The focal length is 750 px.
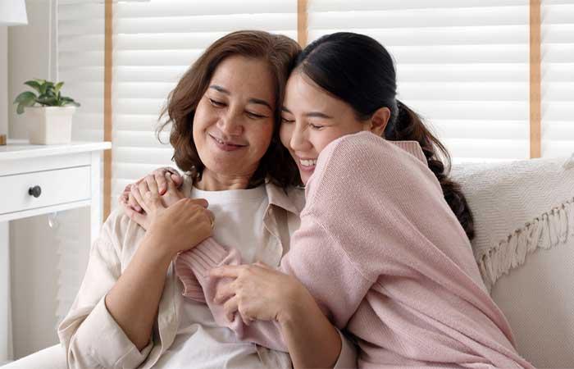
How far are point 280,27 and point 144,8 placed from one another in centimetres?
58

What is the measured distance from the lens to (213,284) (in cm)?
140

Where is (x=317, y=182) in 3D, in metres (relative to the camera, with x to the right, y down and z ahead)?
(0.05, 0.00, 1.27)

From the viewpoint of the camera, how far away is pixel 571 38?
97.8 inches

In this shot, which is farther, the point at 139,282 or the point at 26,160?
the point at 26,160

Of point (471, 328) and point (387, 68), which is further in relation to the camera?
point (387, 68)

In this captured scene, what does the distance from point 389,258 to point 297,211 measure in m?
0.41

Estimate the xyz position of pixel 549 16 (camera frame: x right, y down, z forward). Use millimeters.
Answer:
(876, -559, 2496)

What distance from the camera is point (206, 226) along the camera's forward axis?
1.47 m

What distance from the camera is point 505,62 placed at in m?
2.55

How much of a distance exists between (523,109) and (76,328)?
1720 mm

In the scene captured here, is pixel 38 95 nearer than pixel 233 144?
No

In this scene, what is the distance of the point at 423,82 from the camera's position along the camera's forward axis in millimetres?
2658

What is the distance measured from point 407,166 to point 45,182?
4.97 feet

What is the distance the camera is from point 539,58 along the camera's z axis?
8.29ft

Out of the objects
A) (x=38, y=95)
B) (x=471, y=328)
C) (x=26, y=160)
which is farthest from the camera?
(x=38, y=95)

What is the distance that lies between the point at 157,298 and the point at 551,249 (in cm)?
77

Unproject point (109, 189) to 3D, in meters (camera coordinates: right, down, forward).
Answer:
(-0.73, 0.02, 3.08)

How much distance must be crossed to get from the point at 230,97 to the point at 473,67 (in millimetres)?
1321

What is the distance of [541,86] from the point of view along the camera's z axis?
8.31 ft

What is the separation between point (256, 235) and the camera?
1.56m

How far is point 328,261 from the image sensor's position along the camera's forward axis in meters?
1.26

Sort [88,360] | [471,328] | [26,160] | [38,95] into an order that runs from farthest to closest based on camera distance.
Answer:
[38,95] > [26,160] > [88,360] > [471,328]
